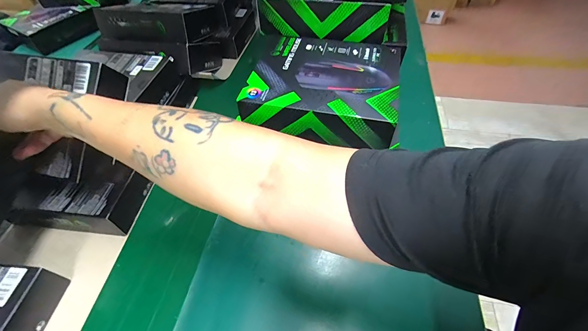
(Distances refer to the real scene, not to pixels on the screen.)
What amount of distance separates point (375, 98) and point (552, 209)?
0.206 metres

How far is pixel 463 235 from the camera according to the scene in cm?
16.2

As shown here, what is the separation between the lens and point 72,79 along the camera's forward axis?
36.4 cm

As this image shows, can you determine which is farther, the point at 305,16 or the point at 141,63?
the point at 141,63

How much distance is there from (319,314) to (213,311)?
0.418 ft

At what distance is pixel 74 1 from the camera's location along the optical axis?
71.6 cm

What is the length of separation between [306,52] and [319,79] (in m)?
0.063

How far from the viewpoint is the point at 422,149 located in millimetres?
543

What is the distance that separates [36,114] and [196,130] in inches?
7.14

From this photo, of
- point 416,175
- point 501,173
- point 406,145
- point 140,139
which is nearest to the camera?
point 501,173

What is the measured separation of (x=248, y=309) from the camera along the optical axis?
1.122 ft

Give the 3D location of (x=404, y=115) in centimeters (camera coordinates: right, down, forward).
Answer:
(19.9, -9.0, 50.3)

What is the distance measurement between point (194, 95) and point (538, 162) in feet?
1.866

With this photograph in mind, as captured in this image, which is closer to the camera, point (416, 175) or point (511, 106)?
point (416, 175)

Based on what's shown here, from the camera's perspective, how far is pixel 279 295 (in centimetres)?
35.3

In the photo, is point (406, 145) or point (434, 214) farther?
point (406, 145)

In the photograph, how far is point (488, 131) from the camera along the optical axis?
1515 mm

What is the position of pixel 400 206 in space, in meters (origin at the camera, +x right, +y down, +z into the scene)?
(0.068, 0.026, 0.178)

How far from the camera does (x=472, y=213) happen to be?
161 millimetres

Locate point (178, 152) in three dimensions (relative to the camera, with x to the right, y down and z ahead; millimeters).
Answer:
(-94, -10, 229)

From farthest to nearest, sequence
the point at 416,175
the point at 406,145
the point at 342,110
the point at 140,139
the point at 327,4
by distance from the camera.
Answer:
the point at 406,145 → the point at 327,4 → the point at 342,110 → the point at 140,139 → the point at 416,175

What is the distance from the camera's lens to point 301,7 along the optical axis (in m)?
0.386

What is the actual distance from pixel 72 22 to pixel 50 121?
1.909 feet
